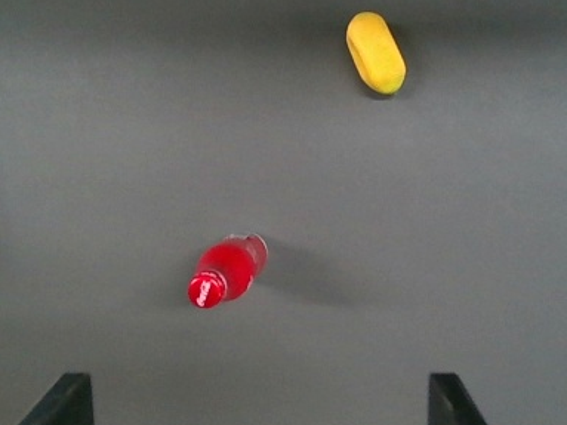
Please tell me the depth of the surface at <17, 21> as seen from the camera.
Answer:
65.3 cm
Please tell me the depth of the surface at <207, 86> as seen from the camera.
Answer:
63.7 cm
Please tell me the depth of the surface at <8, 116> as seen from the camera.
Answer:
66.2 cm
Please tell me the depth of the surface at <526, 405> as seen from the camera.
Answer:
64.5 cm
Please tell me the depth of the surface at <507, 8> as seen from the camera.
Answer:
60.0 cm
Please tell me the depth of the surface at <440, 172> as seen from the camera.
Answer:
62.0 cm
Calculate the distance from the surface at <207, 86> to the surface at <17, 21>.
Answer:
22.8 cm
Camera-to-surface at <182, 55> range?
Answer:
63.7 cm
